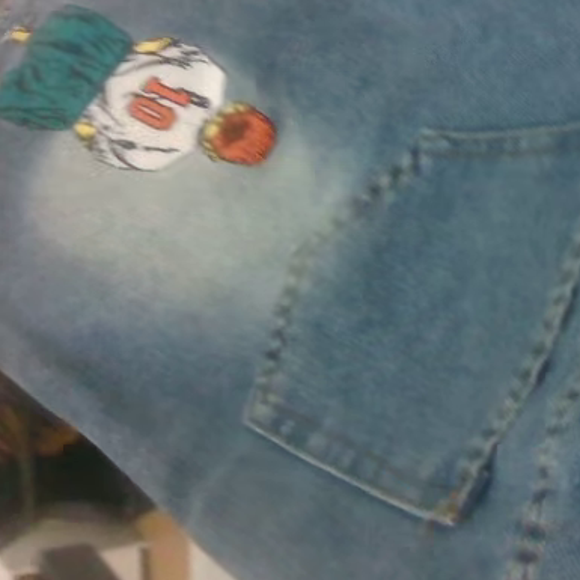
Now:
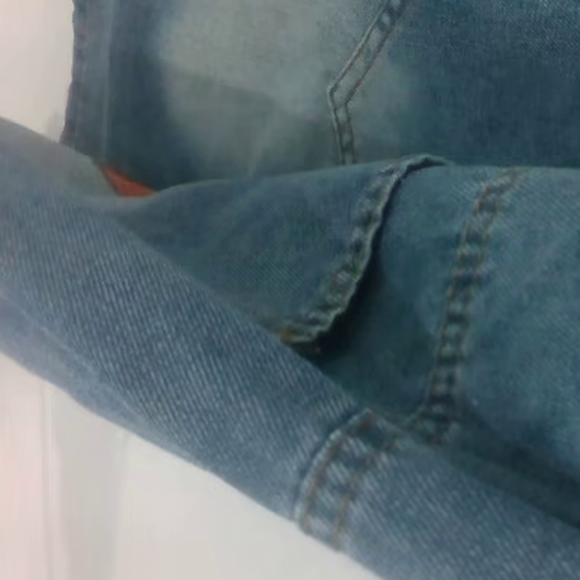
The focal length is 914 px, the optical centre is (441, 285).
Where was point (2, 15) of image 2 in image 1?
out of view
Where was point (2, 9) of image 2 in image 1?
out of view
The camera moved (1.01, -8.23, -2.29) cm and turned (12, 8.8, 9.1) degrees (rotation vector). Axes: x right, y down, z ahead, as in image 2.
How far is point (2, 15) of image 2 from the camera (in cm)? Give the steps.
Same point in image 1: out of view, so can't triangulate
Estimated depth ≈ 57.9 cm
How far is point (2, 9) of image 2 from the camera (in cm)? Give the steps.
Same point in image 1: out of view, so can't triangulate
Estimated depth ≈ 57.8 cm
